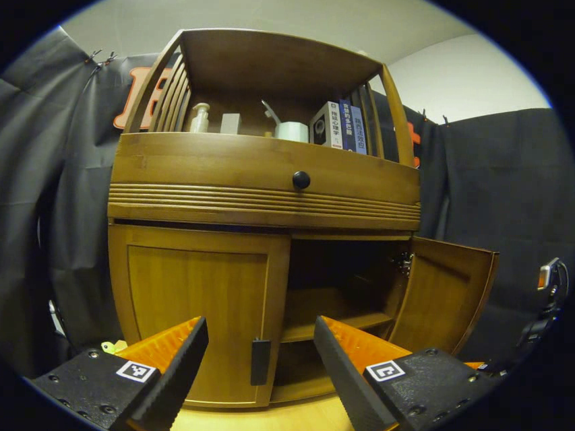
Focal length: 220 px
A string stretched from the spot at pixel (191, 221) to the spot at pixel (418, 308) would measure 41.8 cm.
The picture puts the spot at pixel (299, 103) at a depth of 70.5 cm.
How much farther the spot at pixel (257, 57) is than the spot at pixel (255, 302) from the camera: 17.0 cm.
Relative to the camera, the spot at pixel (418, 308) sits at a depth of 31.0 cm.
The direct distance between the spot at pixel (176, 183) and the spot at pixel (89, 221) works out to 53.8 cm.
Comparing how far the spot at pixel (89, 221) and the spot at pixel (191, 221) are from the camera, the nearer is the spot at pixel (191, 221).
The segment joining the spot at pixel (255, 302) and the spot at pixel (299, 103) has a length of 74.9 cm.
